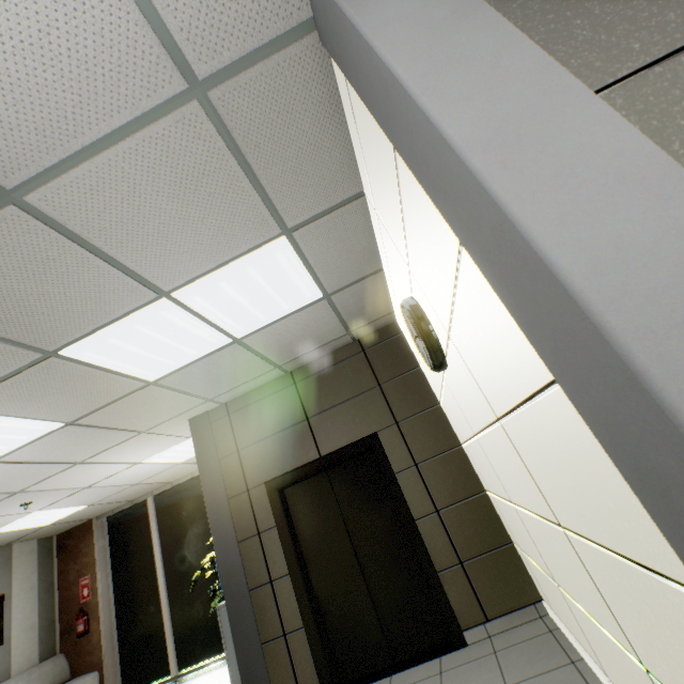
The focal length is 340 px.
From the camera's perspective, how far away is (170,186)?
5.94ft

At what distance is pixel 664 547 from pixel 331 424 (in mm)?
3593

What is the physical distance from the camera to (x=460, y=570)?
11.2ft

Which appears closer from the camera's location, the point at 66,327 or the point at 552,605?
the point at 66,327

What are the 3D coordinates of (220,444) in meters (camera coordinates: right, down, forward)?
(-1.59, 1.34, 4.48)

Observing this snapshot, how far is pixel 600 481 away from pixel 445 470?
3033 mm

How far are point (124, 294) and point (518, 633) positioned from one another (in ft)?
14.1

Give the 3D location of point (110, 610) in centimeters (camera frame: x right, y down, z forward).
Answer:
(-469, 545, 693)

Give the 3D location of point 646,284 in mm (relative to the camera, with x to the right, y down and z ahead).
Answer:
(518, -97, 583)

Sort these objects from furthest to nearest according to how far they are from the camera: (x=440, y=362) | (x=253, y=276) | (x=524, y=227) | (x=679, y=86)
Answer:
(x=253, y=276) → (x=440, y=362) → (x=679, y=86) → (x=524, y=227)

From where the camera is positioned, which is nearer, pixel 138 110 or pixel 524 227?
pixel 524 227

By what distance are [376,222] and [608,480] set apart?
203cm

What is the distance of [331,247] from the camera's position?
2.72 metres

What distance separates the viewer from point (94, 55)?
128cm

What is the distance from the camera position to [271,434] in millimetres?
4359

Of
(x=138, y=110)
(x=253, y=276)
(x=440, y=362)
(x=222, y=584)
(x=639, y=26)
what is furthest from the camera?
(x=222, y=584)

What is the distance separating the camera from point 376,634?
11.5ft

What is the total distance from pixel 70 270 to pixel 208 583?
7017 millimetres

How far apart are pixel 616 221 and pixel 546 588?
3.18m

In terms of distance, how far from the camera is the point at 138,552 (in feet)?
23.8

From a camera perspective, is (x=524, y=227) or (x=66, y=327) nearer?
(x=524, y=227)

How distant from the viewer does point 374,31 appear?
976 millimetres

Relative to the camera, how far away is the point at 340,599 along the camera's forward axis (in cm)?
369
